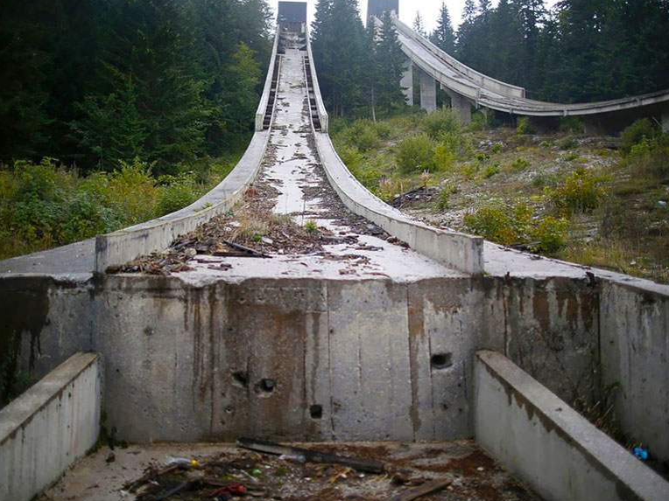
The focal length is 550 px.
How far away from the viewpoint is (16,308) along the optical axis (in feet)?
16.2

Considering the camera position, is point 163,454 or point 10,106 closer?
point 163,454

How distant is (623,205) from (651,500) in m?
9.44

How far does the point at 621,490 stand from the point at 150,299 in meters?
3.75

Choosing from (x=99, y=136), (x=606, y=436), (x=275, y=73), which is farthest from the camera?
(x=275, y=73)

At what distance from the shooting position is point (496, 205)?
11.4m

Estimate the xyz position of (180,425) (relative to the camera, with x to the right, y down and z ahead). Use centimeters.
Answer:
(-133, 151, 476)

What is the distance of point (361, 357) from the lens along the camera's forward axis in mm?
4915

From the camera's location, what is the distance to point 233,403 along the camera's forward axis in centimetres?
479

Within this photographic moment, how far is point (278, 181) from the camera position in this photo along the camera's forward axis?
17.2m

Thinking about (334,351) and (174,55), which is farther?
(174,55)

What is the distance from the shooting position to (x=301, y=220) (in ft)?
36.8

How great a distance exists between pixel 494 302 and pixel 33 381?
4.19 meters

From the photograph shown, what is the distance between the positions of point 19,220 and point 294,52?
4328 centimetres

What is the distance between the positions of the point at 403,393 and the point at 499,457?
3.08 ft

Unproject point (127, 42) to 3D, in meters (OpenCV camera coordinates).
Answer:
(-6.48, -6.52, 17.24)

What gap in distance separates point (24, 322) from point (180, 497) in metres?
2.29

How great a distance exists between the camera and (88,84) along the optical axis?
1752 cm

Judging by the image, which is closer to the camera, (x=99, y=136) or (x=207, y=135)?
(x=99, y=136)

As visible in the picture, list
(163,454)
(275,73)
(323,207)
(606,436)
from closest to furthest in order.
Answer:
(606,436), (163,454), (323,207), (275,73)

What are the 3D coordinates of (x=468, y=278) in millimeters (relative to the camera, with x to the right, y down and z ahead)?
(1247, 260, 5161)

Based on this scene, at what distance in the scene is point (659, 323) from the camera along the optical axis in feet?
14.6

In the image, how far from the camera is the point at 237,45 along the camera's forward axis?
112 ft
